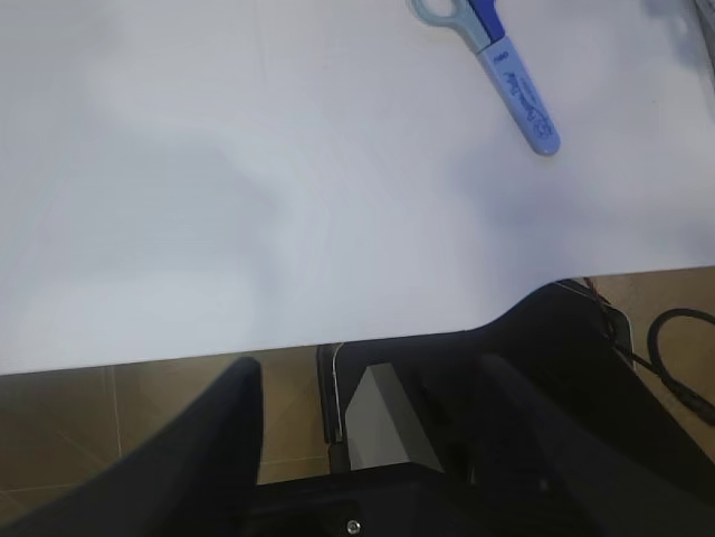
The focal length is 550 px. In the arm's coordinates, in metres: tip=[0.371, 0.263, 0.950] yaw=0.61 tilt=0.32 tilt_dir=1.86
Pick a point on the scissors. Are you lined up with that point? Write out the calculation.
Scissors: at (473, 17)
Spot straight below the gripper: (328, 287)
Gap right in the image ≈ 0.077 m
Gap up in the image ≈ 0.145 m
Image right, in the arm's axes = (cos(yaw), sin(yaw)) = (cos(0.61), sin(0.61)) = (0.820, 0.573)
Image up, in the arm's axes = (-sin(yaw), cos(yaw)) = (-0.573, 0.820)
Move = gap right × image right + gap up × image up = 0.077 × (0.820, 0.573) + 0.145 × (-0.573, 0.820) = (-0.020, 0.163) m
Goal = tip + move = (0.371, 0.263) + (-0.020, 0.163) = (0.351, 0.426) m
Length of the move = √((-0.020)² + 0.163²) = 0.164 m
Lined up (within 0.02 m)? 0.164 ≥ 0.02, so no
